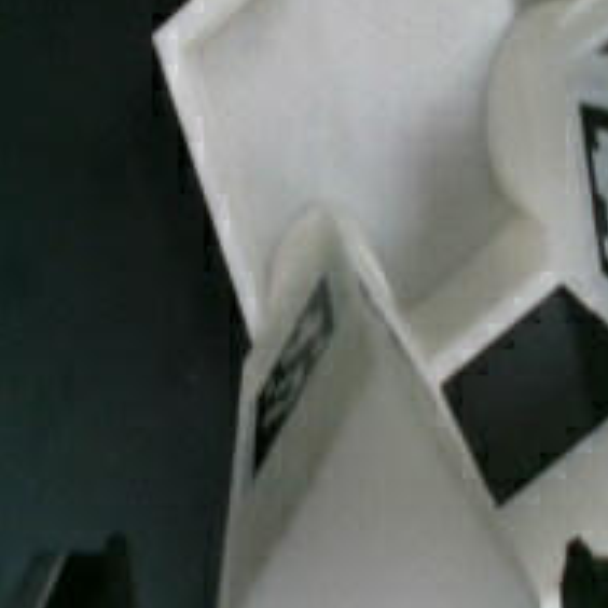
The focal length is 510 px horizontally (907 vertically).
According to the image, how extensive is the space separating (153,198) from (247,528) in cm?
8.5

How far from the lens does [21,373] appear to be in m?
0.150

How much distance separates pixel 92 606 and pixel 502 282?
99 millimetres

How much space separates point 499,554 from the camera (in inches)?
2.52

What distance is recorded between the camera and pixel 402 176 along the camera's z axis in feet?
0.467

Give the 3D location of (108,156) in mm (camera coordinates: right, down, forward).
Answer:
(-53, -23, 141)

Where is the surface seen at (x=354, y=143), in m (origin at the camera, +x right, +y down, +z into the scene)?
(0.014, -0.025, 0.141)

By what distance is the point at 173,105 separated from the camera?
0.140m

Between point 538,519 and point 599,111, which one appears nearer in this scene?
point 599,111

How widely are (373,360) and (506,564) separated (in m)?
0.023

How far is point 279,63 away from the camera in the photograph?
0.137m

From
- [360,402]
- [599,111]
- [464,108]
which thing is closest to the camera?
[360,402]

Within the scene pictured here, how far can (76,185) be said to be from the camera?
0.467 ft

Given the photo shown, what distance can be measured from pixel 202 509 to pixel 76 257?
5.6 cm

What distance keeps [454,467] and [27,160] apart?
0.126m

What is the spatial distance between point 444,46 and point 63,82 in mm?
102

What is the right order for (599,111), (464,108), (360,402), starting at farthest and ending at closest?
(464,108), (599,111), (360,402)

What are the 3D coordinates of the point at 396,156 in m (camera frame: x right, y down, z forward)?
(0.026, -0.023, 0.141)

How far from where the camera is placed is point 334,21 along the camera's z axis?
13.5 cm

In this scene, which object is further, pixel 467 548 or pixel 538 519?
pixel 538 519

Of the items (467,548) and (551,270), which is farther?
(551,270)

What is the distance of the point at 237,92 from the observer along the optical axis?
137 mm

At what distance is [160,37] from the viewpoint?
0.362ft
